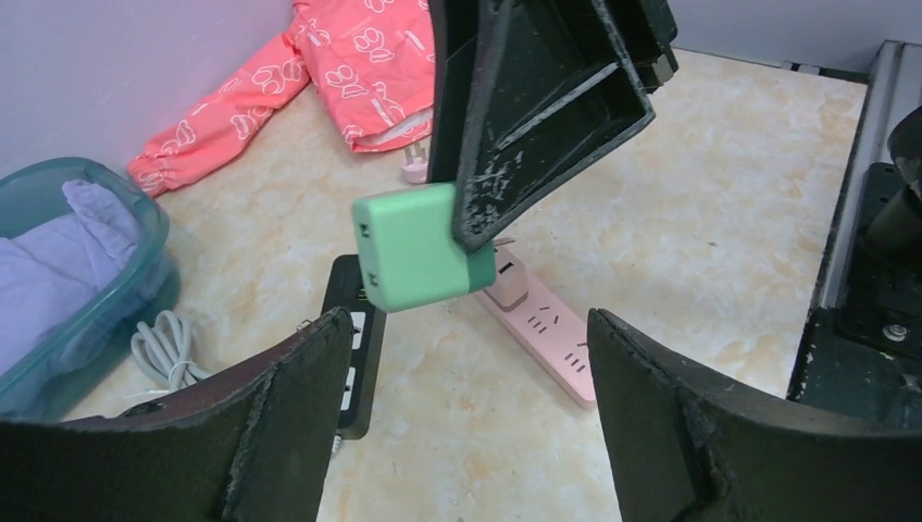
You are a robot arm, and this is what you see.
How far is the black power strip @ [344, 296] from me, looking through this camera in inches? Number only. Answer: 16.2
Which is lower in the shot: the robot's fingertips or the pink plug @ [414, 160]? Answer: the robot's fingertips
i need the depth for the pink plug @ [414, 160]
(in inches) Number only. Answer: 20.3
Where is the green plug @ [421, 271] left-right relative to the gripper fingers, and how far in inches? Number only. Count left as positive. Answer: 0.6
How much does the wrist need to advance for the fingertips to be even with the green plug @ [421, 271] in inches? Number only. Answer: 0.8
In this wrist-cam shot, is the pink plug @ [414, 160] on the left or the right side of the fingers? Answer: left
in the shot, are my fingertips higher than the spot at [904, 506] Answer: yes
